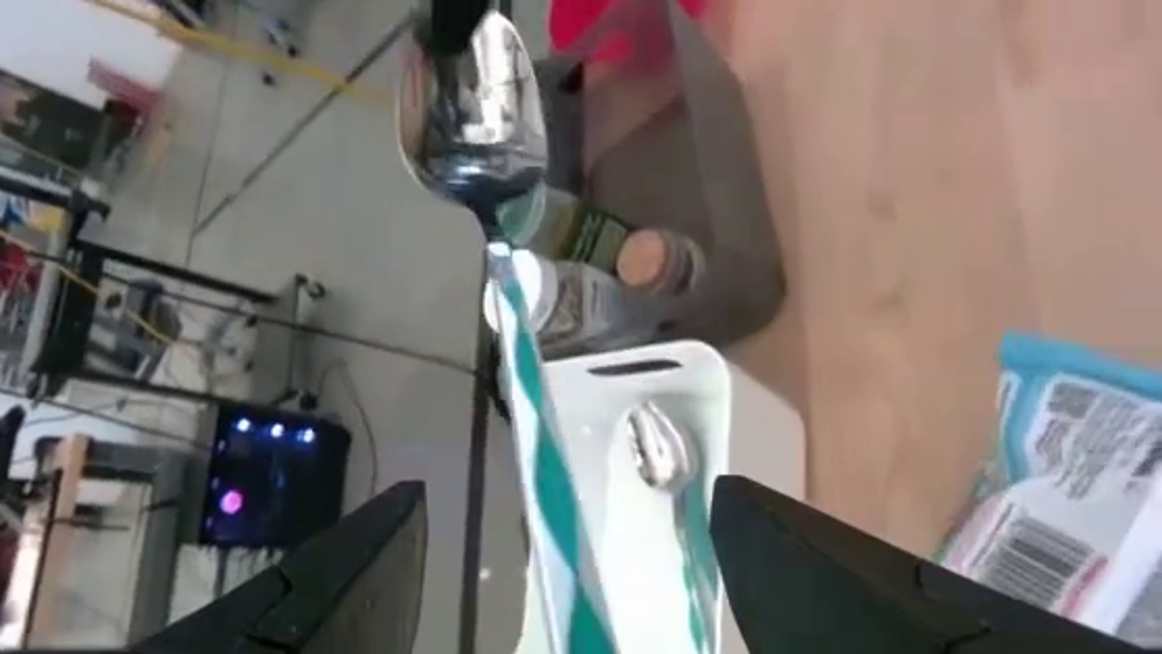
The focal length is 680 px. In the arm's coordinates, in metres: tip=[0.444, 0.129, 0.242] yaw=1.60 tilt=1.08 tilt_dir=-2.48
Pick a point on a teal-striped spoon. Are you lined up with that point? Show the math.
Teal-striped spoon: at (527, 365)
Going straight down, the gripper lands at: (1003, 612)
Offset right in the image ≈ -0.019 m
Offset up in the image ≈ 0.036 m
Image right, in the arm's axes = (cos(yaw), sin(yaw)) = (cos(1.60), sin(1.60)) = (-0.029, 1.000)
Image up, in the arm's axes = (-sin(yaw), cos(yaw)) = (-1.000, -0.029)
Move = offset right × image right + offset up × image up = -0.019 × (-0.029, 1.000) + 0.036 × (-1.000, -0.029) = (-0.035, -0.020) m
Goal = tip + move = (0.444, 0.129) + (-0.035, -0.020) = (0.409, 0.109) m
Length of the move = √((-0.035)² + (-0.020)²) = 0.040 m
Lined up (within 0.02 m)? 0.040 ≥ 0.02, so no
